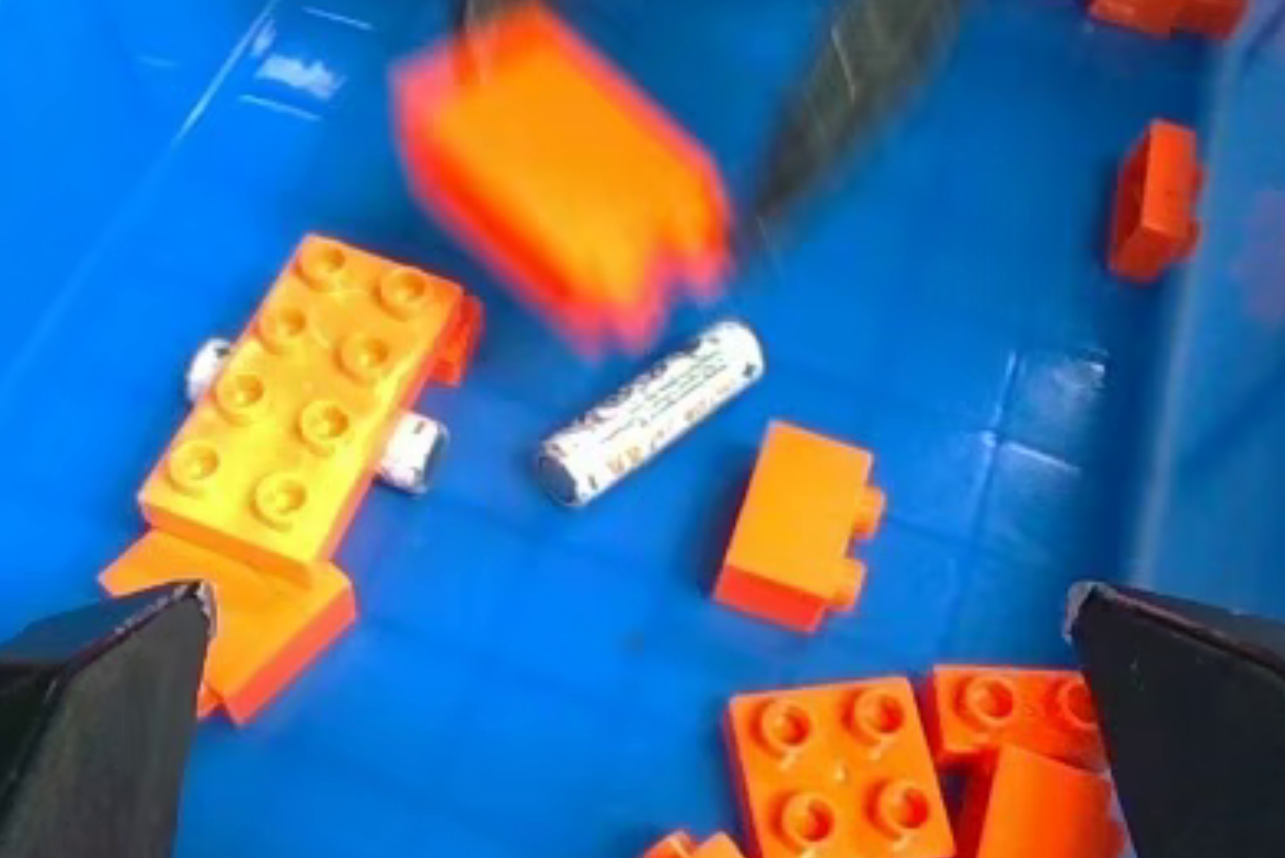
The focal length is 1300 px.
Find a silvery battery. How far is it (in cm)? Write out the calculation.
Pixel: (645, 409)
Opposite edges: (543, 487), (758, 342)
Size in the image = √((758 - 543)² + (487 - 342)²) = 259 px
True size ≈ 4.6 cm
Distance from the camera = focal length × true size / size in the image = 1300 × 4.6 / 259 = 23.1 cm
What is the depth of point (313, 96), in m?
0.258
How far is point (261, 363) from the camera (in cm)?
20.6
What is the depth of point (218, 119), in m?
0.255
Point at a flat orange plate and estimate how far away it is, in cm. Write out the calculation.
Pixel: (307, 402)
Opposite edges: (231, 357), (377, 453)
Size in the image = √((377 - 231)² + (453 - 357)²) = 175 px
True size ≈ 2.8 cm
Distance from the camera = focal length × true size / size in the image = 1300 × 2.8 / 175 = 20.8 cm
